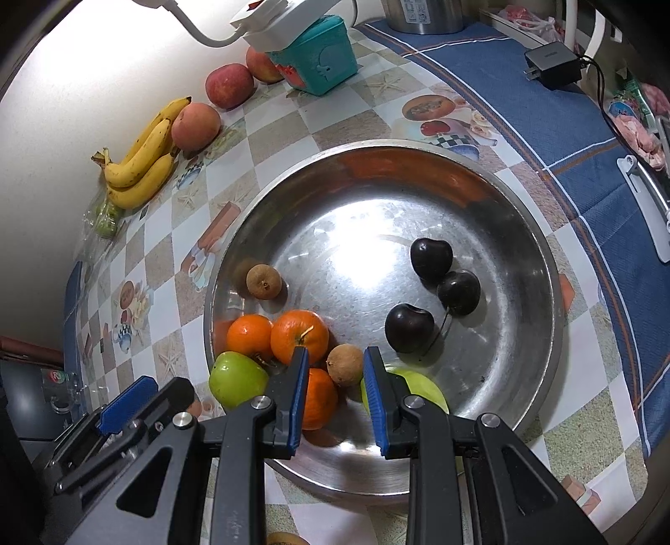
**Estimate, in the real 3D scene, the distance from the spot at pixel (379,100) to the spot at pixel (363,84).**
4.3cm

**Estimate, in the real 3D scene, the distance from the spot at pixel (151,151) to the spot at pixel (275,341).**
33.7cm

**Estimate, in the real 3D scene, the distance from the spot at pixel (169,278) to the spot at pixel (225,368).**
17.4cm

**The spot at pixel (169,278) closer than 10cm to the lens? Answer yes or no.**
No

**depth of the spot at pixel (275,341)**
15.1cm

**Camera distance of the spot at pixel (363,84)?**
21.5cm

